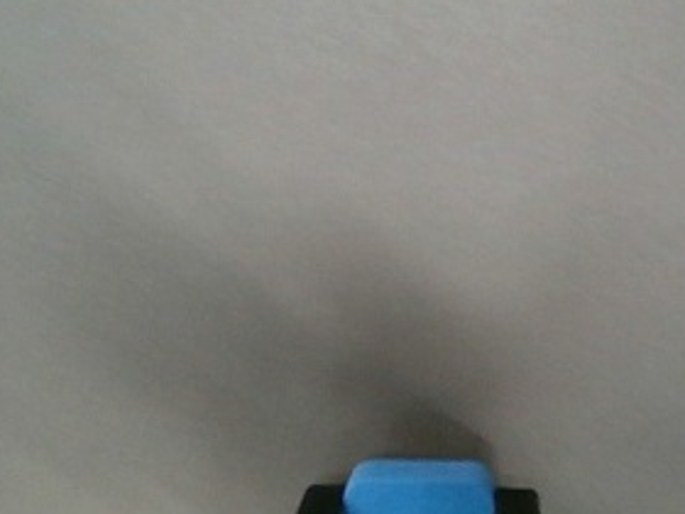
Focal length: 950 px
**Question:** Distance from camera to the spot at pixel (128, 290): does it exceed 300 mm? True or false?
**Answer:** false

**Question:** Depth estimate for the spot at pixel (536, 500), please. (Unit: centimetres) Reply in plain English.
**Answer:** From the lens, the spot at pixel (536, 500) is about 15.6 cm away.

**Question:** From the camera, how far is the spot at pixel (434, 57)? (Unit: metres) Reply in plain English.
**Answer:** The camera is separated from the spot at pixel (434, 57) by 0.155 m.

